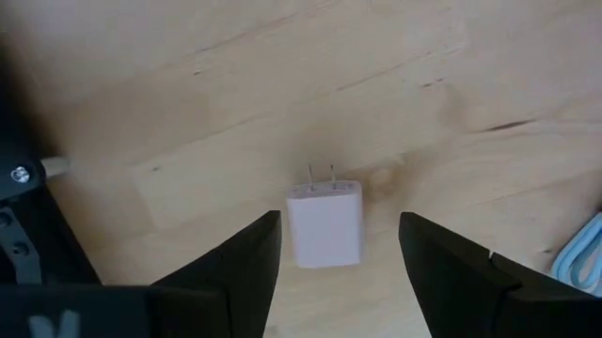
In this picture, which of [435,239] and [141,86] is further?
[141,86]

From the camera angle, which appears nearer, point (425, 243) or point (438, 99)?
point (425, 243)

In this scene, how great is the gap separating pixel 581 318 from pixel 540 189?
185mm

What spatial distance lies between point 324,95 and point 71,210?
0.175 metres

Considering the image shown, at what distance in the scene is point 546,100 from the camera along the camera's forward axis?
0.581ft

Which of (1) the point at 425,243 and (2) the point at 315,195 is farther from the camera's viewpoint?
(2) the point at 315,195

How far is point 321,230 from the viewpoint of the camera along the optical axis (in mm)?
166

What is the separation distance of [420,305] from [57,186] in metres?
0.215

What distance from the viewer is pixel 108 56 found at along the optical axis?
0.171 m

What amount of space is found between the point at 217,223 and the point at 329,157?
0.271 feet

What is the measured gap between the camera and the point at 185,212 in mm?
192

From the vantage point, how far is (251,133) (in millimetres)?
181

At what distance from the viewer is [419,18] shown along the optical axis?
6.59 inches

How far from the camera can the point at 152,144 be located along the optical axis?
0.182m

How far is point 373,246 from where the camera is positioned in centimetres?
19.7

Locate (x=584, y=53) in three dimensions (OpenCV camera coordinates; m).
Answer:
(0.160, -0.067, 0.171)

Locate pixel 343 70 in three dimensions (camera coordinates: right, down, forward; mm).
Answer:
(23, -58, 173)
